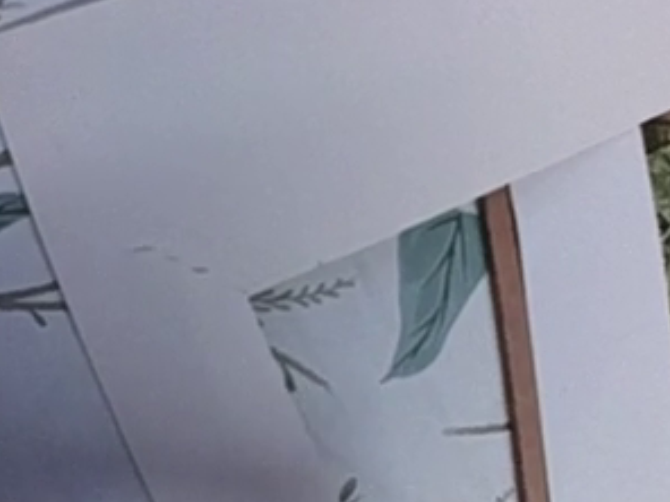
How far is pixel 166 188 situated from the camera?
11.3cm

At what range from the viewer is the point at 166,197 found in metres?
0.113

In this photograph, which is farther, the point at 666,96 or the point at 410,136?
the point at 666,96

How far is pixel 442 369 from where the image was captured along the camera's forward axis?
0.423 ft

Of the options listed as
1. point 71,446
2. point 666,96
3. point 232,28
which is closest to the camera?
point 71,446

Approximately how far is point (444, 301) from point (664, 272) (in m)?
0.056

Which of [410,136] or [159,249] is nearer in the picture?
[159,249]

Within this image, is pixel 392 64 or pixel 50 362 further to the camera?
pixel 392 64

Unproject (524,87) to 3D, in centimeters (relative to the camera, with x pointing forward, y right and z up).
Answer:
(14.7, 3.7, 3.2)

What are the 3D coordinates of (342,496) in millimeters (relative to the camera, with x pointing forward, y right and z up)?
(117, 1, -39)

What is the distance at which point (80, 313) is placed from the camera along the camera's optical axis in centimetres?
10.4

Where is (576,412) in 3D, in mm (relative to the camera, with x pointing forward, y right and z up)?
(137, 45, -30)

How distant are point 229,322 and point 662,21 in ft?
0.428

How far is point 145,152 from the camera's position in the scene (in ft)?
0.369

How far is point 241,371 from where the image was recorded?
113mm

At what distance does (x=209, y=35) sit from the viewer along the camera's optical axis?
12.0cm

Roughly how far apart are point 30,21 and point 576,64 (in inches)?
4.27

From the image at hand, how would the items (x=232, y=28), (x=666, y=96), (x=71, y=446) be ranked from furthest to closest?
1. (x=666, y=96)
2. (x=232, y=28)
3. (x=71, y=446)

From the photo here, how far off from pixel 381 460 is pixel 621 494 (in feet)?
0.176

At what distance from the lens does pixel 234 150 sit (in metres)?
0.119

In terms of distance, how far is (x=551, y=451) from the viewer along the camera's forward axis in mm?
134

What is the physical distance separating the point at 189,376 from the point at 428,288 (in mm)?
44

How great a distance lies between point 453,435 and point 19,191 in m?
0.080
